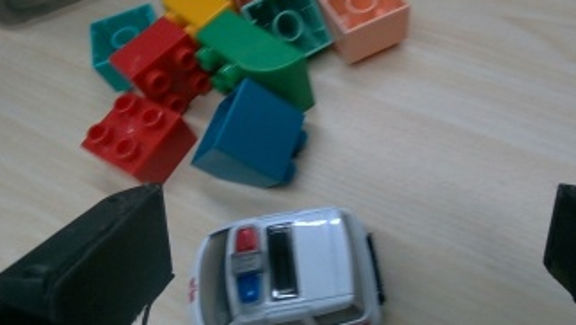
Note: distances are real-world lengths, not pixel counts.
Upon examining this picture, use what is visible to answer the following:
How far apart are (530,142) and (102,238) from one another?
15.5 cm

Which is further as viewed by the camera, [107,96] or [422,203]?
[107,96]

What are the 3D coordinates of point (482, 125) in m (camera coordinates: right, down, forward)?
(0.082, -0.016, 0.157)

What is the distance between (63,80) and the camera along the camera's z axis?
0.219 metres

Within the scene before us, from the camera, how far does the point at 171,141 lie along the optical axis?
0.167 meters

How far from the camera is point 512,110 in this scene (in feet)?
0.515

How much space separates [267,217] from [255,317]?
2.8 cm

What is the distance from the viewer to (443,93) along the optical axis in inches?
6.61

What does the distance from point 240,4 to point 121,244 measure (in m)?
0.155

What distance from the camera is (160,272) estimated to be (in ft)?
0.270

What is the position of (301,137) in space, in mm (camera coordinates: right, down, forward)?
(6, -10, 162)

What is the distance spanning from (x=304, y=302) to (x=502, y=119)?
116 mm

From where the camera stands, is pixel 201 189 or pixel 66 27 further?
pixel 66 27

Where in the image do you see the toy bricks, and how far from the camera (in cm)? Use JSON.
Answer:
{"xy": [239, 63], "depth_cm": 15.5}

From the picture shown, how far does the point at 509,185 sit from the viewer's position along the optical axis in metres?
0.143

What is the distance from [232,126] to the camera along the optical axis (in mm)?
144

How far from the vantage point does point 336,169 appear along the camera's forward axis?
0.528ft

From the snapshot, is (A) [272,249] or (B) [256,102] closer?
(A) [272,249]
